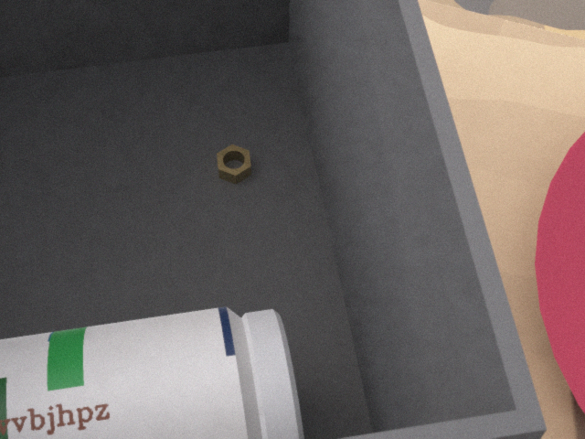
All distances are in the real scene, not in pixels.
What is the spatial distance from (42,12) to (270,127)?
0.411 feet

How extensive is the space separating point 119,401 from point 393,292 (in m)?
0.103

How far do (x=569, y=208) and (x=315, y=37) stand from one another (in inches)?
5.72

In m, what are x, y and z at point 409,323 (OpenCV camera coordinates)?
(0.038, 0.034, 0.344)

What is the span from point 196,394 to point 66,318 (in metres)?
0.132

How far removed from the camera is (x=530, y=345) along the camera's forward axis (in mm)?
483

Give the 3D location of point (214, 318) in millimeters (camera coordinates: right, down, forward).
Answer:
(-29, 37, 398)

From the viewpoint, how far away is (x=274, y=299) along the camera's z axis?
1.605ft

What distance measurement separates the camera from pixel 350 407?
1.520 feet

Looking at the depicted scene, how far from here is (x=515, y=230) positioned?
1.685 ft

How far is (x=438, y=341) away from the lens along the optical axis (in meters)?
0.305

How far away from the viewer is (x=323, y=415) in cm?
46.1

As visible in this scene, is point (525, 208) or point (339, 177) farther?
point (525, 208)

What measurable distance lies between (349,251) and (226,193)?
0.091 meters

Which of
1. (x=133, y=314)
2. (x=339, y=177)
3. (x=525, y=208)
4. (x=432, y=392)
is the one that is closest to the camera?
(x=432, y=392)

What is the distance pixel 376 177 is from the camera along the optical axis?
36.7 cm

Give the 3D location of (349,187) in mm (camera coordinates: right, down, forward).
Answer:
(23, -13, 428)

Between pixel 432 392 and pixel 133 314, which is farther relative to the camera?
pixel 133 314

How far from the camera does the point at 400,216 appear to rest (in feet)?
1.095

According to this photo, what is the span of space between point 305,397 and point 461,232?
0.719 ft

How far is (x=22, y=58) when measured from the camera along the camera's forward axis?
1.775 feet

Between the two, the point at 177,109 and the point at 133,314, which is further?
the point at 177,109

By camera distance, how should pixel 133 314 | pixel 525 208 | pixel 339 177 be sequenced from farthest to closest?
pixel 525 208 → pixel 133 314 → pixel 339 177
